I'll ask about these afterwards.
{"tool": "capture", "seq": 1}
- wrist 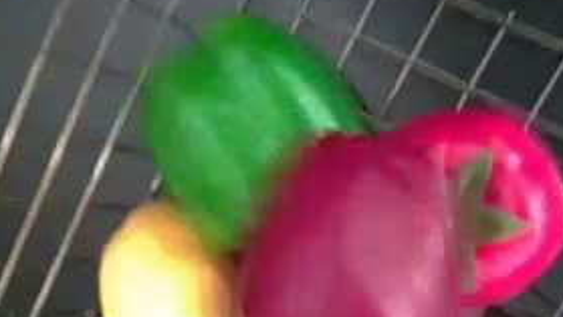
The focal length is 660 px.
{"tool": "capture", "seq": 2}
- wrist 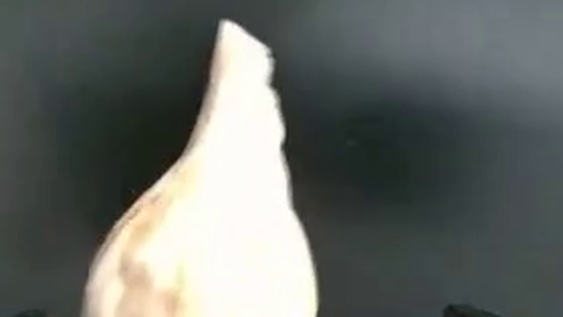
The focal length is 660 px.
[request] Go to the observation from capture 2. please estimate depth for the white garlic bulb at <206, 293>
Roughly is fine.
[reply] Roughly 0.11 metres.
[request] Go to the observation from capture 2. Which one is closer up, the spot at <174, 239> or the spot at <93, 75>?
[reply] The spot at <174, 239>.
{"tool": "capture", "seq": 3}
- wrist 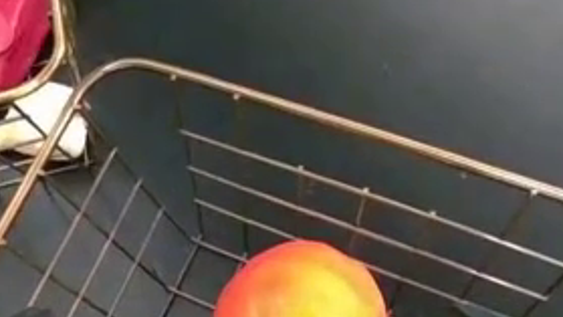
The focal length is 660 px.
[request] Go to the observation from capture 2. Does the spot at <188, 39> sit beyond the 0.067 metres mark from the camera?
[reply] Yes.
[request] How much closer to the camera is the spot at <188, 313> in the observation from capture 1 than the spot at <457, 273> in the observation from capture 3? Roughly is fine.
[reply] 0.10 metres.
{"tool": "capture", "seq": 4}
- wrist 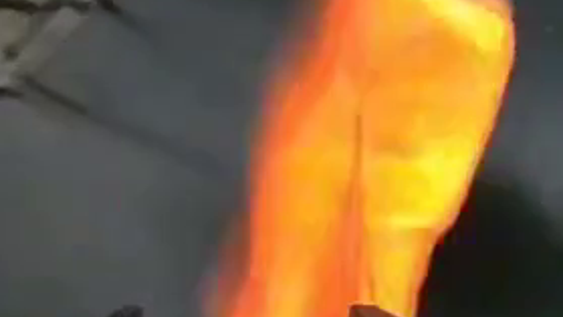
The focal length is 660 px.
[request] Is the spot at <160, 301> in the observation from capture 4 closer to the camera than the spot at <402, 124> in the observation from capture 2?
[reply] No.
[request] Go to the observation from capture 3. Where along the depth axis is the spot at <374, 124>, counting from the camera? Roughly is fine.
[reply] Roughly 0.37 metres.
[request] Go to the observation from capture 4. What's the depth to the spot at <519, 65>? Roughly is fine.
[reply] Roughly 0.15 metres.
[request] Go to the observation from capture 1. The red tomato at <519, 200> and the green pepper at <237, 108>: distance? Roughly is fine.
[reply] Roughly 0.09 metres.
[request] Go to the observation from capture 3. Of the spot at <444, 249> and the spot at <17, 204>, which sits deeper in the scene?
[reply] The spot at <444, 249>.
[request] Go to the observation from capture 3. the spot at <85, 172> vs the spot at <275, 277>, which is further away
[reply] The spot at <85, 172>.
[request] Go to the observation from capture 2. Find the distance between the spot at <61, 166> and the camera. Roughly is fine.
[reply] Roughly 0.14 metres.
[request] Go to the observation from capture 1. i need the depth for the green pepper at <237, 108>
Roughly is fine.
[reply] Roughly 0.22 metres.
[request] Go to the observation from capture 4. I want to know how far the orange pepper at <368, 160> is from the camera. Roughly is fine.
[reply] Roughly 0.12 metres.
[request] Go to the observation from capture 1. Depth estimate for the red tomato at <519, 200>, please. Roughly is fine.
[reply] Roughly 0.21 metres.
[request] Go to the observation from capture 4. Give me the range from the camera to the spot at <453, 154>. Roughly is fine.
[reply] Roughly 0.12 metres.
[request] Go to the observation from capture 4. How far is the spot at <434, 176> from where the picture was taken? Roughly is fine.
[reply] Roughly 0.12 metres.
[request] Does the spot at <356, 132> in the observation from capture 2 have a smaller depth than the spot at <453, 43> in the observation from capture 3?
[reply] Yes.
